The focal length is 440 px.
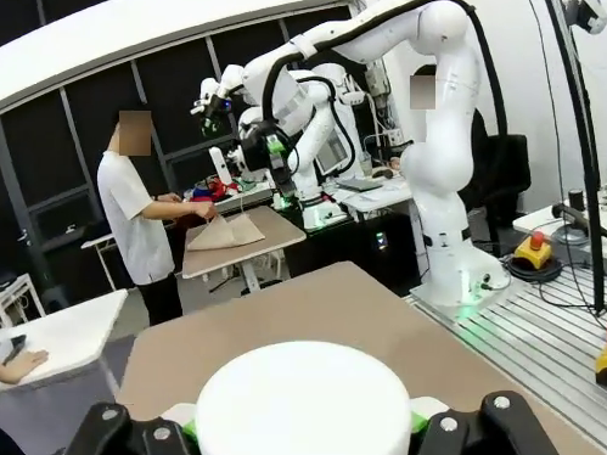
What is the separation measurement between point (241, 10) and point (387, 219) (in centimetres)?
312.4

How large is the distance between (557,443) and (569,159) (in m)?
3.049

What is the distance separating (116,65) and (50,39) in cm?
88.1

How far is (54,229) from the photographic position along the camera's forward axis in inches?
193.04

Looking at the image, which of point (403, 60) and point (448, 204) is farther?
point (403, 60)

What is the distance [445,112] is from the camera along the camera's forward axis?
911 millimetres

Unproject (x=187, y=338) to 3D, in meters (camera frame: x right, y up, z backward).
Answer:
(-0.264, -0.252, -0.957)

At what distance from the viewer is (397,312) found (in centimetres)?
80.7

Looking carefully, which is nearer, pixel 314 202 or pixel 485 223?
pixel 314 202

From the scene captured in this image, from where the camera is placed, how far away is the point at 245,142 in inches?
33.09

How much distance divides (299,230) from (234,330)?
1222 millimetres

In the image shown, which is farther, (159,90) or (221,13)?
(159,90)

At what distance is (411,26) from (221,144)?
14.732 ft

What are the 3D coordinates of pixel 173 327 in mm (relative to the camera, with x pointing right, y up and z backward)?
(-327, -249, -1049)

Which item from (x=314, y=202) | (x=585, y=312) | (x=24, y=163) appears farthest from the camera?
(x=24, y=163)

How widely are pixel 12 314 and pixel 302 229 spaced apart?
329.6cm

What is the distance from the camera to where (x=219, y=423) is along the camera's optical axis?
0.343ft

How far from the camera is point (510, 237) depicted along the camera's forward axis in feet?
10.317

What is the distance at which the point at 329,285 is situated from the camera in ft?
3.386

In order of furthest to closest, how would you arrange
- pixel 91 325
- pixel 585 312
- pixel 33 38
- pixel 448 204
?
pixel 33 38 → pixel 91 325 → pixel 448 204 → pixel 585 312

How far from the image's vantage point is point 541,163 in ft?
10.214

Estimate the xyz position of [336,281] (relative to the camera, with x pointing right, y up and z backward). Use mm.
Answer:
(79, -129, -1045)

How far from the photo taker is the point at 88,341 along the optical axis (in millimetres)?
1126
